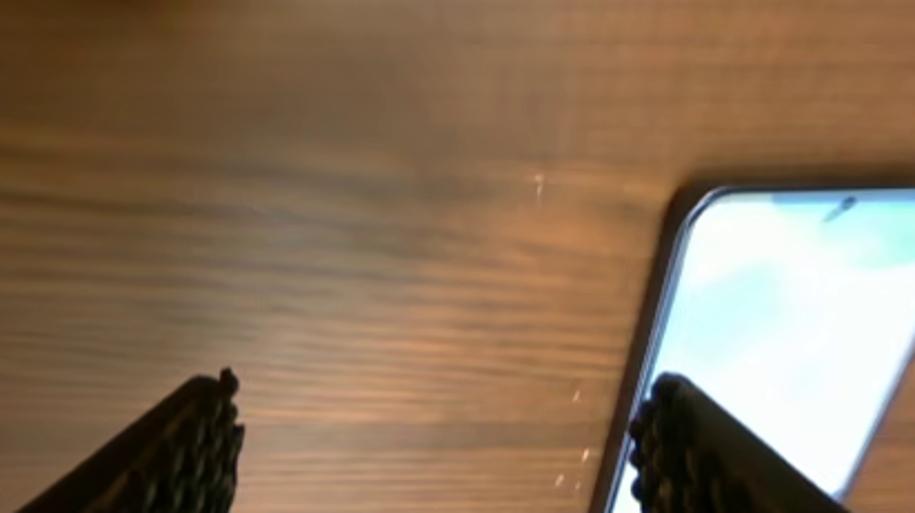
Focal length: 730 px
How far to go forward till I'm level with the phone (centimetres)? 7.5 centimetres
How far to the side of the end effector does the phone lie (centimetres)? 9.6 centimetres to the right
